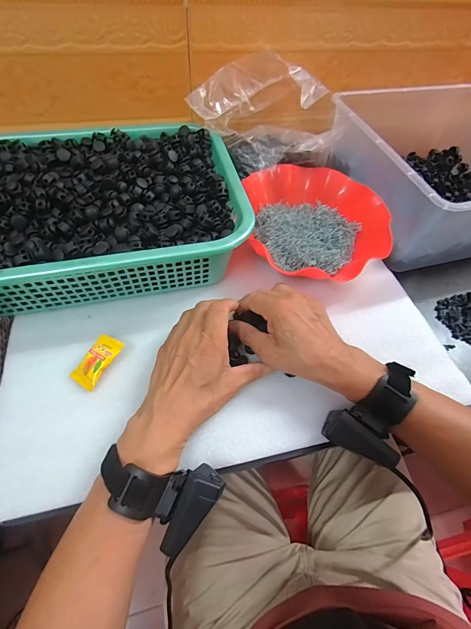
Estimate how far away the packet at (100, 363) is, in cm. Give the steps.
Opposite edges: (114, 338), (79, 386)
Real span ≈ 6.7 cm
Apparent span = √((114 − 79)² + (386 − 338)²) = 59 px
Focal length ≈ 310 px
Distance = focal length × real span / apparent span = 310 × 6.7 / 59 = 35.2 cm
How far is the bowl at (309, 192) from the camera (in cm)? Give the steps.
Opposite edges: (248, 239), (392, 238)
Real span ≈ 21.7 cm
Apparent span = √((392 − 248)² + (239 − 238)²) = 144 px
Distance = focal length × real span / apparent span = 310 × 21.7 / 144 = 46.7 cm
